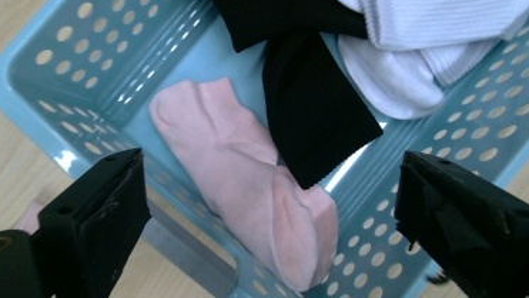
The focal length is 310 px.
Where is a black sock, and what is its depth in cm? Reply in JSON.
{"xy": [315, 110], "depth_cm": 21.3}
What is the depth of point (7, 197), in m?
0.216
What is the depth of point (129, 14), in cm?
17.9
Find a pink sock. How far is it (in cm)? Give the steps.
Location: (248, 183)
Endpoints: (169, 87), (328, 270)
Span in the image = √((328 - 169)² + (270 - 87)²) = 242 px
Actual span ≈ 15.7 cm
Distance from the camera = focal length × actual span / span in the image = 310 × 15.7 / 242 = 20.1 cm
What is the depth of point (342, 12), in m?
0.192
